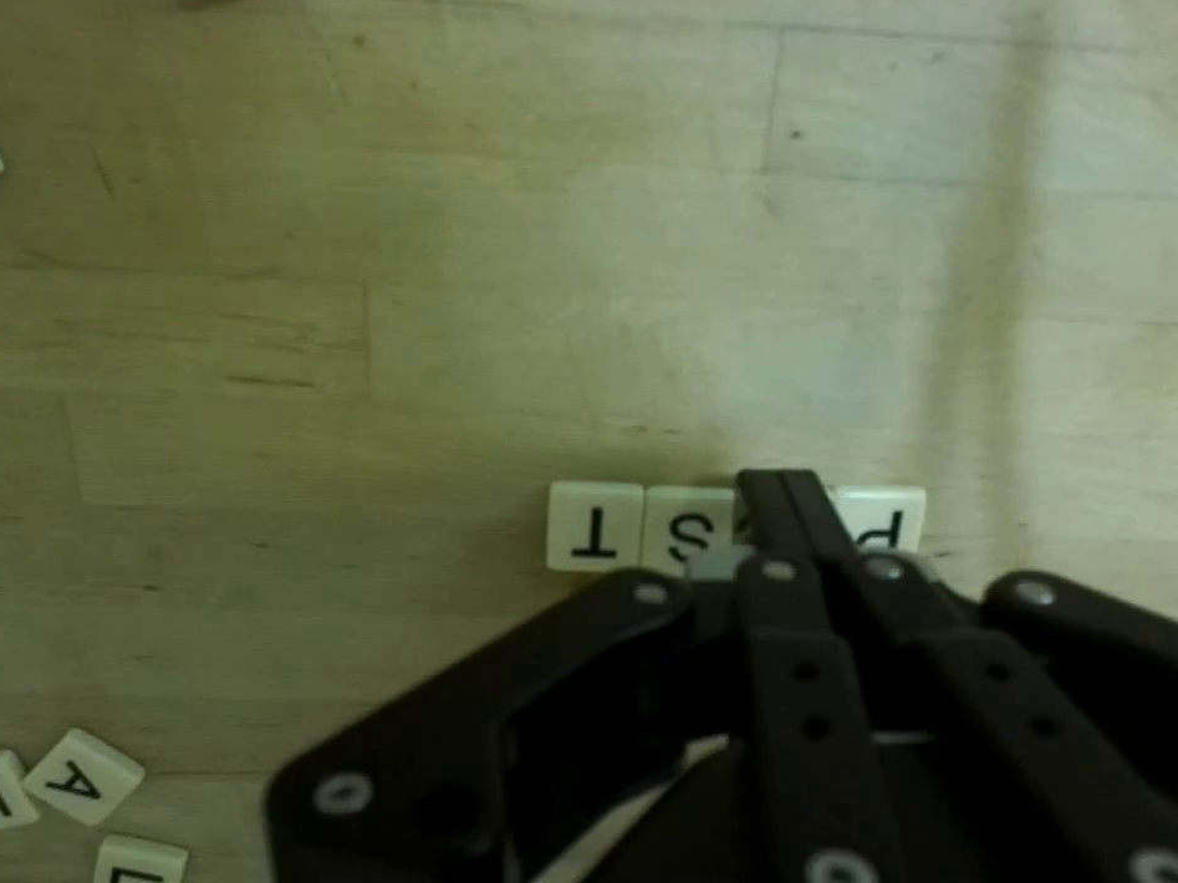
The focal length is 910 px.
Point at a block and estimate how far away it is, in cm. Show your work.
Pixel: (83, 777)
Endpoints: (46, 754), (121, 802)
Size in pixels = √((121 - 46)² + (802 - 754)²) = 89 px
True size ≈ 1.9 cm
Distance = focal length × true size / size in pixels = 910 × 1.9 / 89 = 19.4 cm
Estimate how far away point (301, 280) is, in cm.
16.2
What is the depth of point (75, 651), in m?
0.191
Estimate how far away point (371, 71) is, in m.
0.149
